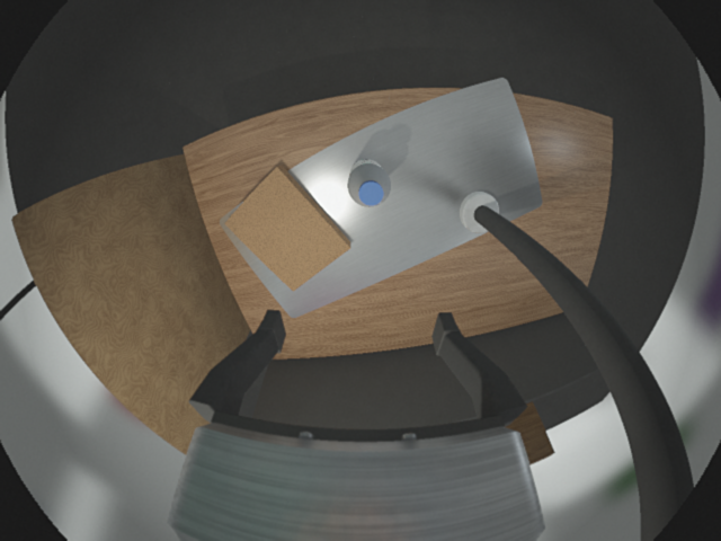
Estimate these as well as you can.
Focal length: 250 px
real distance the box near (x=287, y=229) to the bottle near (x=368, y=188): 24.0 cm.
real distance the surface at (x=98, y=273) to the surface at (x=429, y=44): 133.6 cm.
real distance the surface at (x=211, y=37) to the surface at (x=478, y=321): 162.5 cm.
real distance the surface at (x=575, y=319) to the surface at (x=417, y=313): 45.3 cm.
